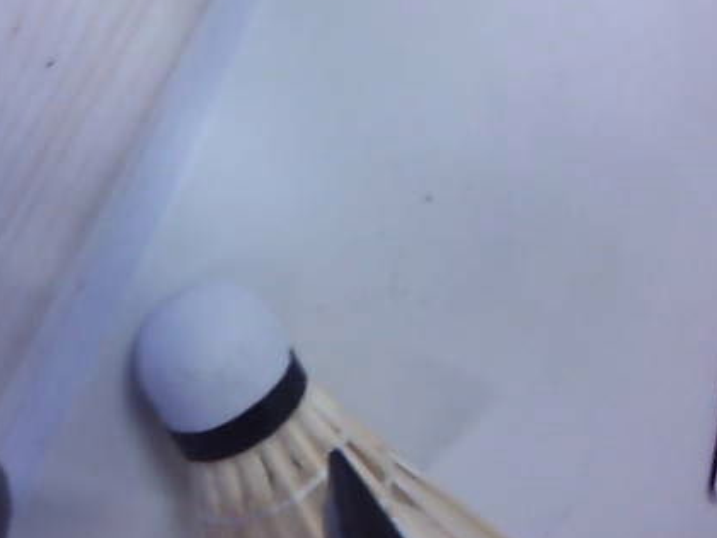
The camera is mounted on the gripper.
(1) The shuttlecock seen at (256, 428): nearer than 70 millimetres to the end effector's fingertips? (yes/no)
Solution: Yes
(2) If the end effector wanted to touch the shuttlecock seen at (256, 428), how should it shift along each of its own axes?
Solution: Right: 10 millimetres, down: 22 millimetres, forward: 23 millimetres
